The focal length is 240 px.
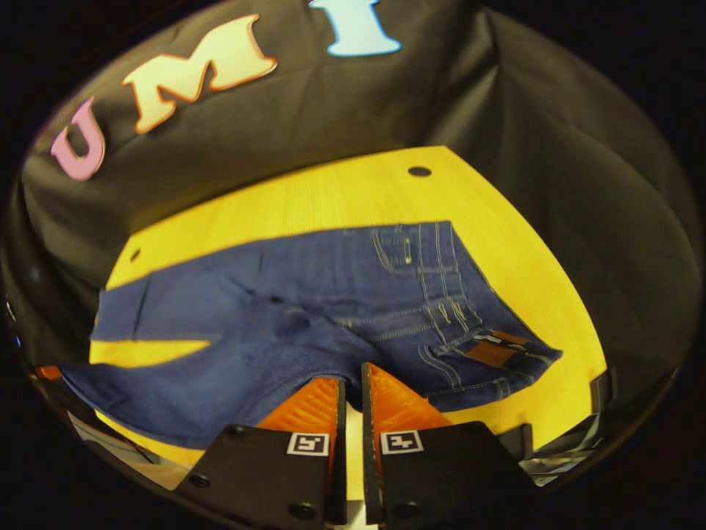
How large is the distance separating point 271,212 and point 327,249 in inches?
8.22

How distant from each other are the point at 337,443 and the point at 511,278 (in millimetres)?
349

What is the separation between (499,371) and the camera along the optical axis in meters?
0.192

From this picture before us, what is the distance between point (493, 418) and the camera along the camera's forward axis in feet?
0.581

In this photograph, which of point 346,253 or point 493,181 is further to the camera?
point 493,181

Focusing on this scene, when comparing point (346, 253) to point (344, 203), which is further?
point (344, 203)

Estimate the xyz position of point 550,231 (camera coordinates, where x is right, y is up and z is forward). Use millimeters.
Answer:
(639, 129, 558)

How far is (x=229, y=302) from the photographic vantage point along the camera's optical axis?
311mm

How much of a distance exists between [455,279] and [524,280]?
0.131 metres

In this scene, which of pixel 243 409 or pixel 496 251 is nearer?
pixel 243 409

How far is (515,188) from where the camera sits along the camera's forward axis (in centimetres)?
63.8

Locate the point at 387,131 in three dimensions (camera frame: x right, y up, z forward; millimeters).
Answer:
(85, 378, 498)

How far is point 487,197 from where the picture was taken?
42.9 cm

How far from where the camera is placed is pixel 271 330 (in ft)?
0.855

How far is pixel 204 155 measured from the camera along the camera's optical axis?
392mm

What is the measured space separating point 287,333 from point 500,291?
11.56 inches

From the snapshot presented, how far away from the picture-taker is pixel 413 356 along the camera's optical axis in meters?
0.228
